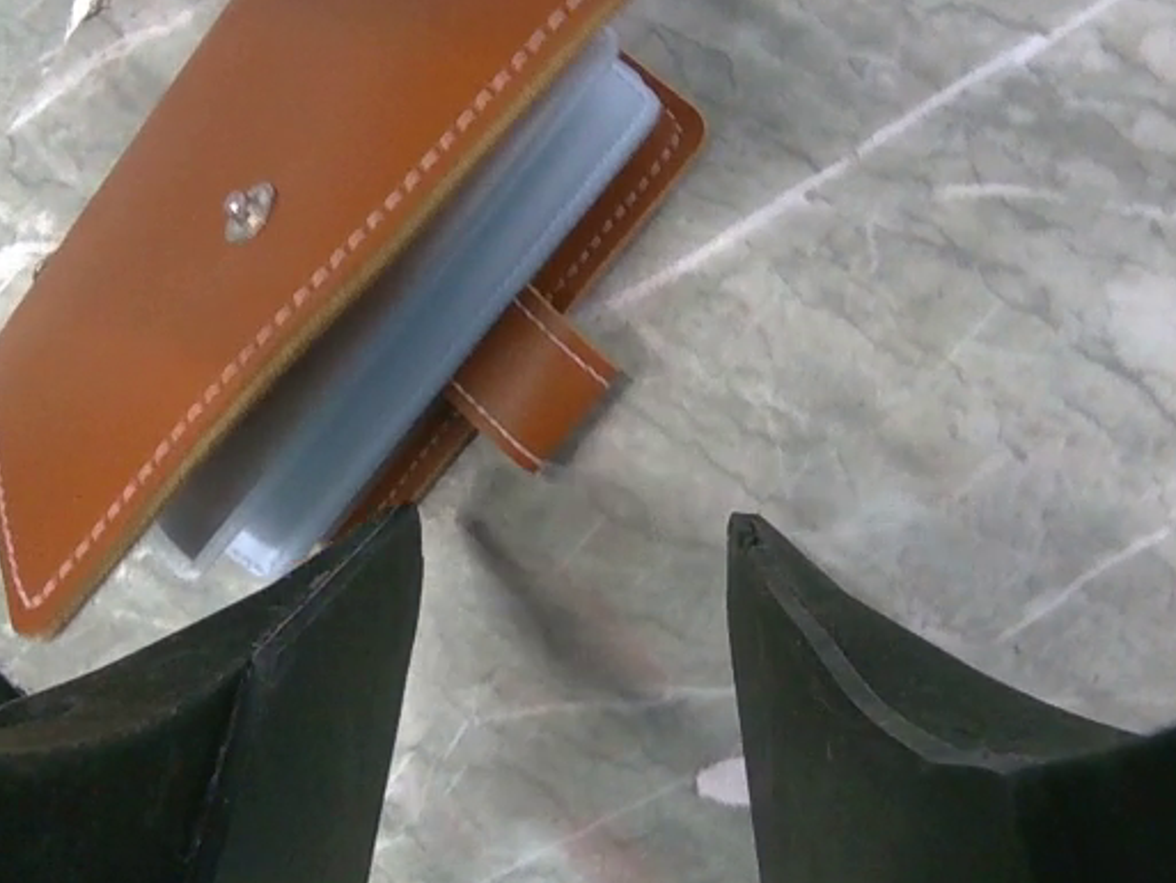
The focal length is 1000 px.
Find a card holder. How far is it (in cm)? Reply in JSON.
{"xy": [402, 161], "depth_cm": 11.0}
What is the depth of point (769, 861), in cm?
10.4
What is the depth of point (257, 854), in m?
0.081
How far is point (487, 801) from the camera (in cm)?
17.1
